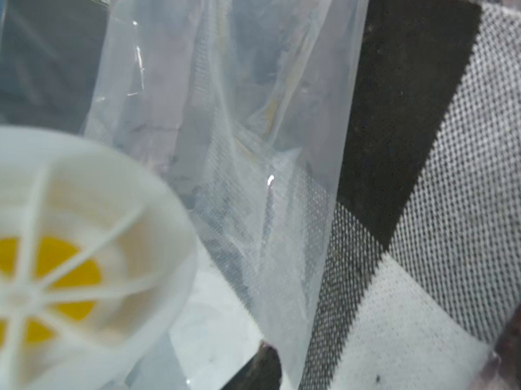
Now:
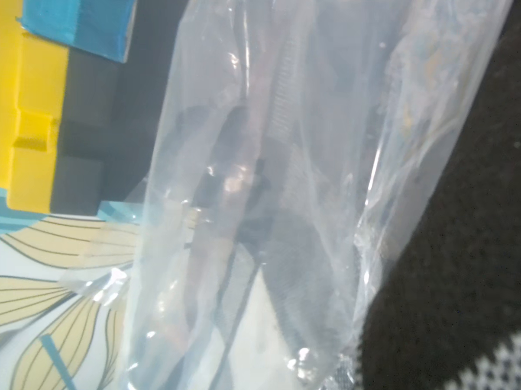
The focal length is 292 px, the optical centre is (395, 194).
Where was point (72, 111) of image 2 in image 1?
out of view
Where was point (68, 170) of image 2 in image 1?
out of view
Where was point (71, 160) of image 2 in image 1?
out of view
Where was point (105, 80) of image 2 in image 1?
out of view
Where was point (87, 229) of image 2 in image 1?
out of view
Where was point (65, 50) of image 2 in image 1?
out of view
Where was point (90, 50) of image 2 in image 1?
out of view
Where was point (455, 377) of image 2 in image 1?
moved
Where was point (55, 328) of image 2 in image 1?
out of view
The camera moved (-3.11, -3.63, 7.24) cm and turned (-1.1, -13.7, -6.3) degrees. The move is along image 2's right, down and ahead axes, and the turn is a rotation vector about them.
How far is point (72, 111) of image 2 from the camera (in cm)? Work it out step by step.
Same point in image 1: out of view, so can't triangulate
Depth ≈ 24.0 cm
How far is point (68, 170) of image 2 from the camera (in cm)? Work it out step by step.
Same point in image 1: out of view, so can't triangulate
Depth ≈ 25.4 cm
